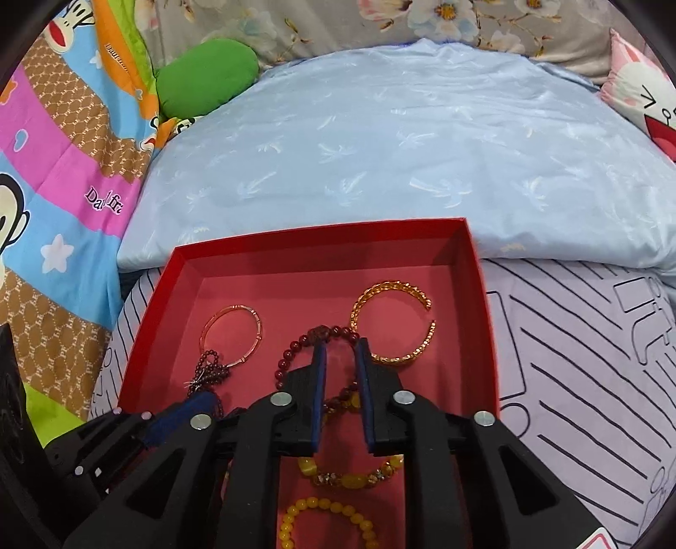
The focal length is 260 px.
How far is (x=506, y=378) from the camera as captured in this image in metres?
0.131

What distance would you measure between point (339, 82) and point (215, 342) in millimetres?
513

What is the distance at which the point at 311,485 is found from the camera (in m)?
0.124

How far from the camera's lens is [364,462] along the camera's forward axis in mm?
126

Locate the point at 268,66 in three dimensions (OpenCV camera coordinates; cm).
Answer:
(-24.0, -73.5, 63.1)

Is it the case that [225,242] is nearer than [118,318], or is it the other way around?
[225,242]

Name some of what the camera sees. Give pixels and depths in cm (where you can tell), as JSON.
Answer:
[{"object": "yellow bead bracelet", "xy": [347, 479]}, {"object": "red tray", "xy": [477, 295], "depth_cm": 12.5}, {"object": "thin rose-gold bangle", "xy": [232, 333]}, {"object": "dark red bead bracelet", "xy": [295, 350]}, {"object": "striped mat", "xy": [592, 359]}, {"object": "gold cuff", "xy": [392, 325], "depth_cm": 16.9}]

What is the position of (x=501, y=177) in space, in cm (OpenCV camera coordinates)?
(13.8, -9.1, 17.8)

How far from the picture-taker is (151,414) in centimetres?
10.9

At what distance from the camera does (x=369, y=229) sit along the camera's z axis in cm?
16.4

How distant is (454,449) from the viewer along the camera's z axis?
65mm

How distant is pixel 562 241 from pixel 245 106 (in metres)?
0.619

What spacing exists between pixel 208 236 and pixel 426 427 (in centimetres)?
22.6

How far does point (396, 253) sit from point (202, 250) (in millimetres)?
158

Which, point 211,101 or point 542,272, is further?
point 211,101

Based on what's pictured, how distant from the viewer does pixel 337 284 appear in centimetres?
19.6

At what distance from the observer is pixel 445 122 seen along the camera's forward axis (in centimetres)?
24.2

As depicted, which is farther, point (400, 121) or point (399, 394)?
point (400, 121)
